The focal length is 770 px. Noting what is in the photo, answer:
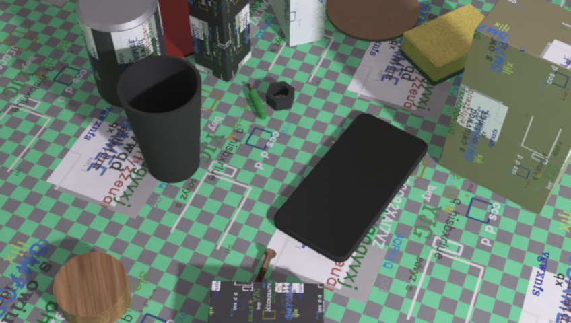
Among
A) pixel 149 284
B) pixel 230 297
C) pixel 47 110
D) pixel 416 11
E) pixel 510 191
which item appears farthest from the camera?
pixel 416 11

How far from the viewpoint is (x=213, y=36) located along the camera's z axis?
74.3cm

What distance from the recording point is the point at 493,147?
0.662 m

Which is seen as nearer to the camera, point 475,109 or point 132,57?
point 475,109

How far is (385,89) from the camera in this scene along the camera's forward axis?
780 mm

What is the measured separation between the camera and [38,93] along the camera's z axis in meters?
0.776

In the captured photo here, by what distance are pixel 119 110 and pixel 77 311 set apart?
0.233m

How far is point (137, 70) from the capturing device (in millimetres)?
658

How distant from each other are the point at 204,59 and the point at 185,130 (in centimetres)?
15.1

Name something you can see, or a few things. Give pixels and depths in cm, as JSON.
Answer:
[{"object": "cup", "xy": [169, 130], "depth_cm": 63.7}, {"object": "bolt", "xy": [265, 264], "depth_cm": 64.7}, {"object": "nut", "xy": [280, 90], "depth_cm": 77.1}, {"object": "cylinder", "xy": [92, 289], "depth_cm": 61.3}]

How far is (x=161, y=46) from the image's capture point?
2.392 feet

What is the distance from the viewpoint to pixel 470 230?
2.220 feet

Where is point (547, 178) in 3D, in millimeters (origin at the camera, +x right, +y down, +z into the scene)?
(221, 14, 649)

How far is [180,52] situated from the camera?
807mm

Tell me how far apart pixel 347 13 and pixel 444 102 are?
0.158m

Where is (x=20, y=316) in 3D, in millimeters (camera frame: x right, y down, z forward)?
(-215, 126, 625)

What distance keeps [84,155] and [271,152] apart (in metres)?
0.176

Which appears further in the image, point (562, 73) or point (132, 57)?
point (132, 57)
